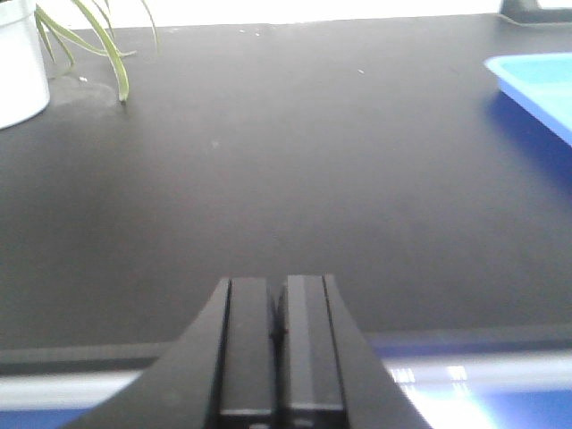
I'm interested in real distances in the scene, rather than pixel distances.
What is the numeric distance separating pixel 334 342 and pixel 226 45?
2.329ft

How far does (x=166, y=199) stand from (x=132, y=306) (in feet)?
0.390

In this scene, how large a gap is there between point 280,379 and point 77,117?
0.513 meters

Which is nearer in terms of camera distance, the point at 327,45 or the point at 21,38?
the point at 21,38

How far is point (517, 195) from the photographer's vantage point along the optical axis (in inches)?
14.59

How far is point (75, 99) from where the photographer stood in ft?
1.861

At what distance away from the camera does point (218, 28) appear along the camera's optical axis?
81.2 centimetres

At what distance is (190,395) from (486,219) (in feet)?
1.072

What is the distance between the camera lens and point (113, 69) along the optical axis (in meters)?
0.663

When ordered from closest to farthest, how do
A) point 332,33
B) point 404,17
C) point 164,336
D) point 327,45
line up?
point 164,336
point 327,45
point 332,33
point 404,17

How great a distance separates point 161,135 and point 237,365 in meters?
0.425

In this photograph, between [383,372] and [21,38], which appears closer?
[383,372]

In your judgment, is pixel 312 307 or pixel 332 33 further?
pixel 332 33

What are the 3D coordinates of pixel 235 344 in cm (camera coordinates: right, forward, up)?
(-0.9, 9.3, -3.2)

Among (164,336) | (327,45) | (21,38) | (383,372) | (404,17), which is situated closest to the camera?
(383,372)

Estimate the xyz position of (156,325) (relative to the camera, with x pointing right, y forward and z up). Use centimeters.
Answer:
(-7.4, 27.2, -8.1)

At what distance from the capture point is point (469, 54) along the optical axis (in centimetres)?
67.2

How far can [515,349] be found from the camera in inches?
9.93

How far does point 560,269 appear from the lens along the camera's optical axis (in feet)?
0.994

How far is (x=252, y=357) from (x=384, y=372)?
0.086 ft

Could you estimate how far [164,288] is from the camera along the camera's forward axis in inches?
11.71

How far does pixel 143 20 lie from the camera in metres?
0.867

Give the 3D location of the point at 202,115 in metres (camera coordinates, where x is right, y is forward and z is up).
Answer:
(-0.088, 0.519, 0.094)
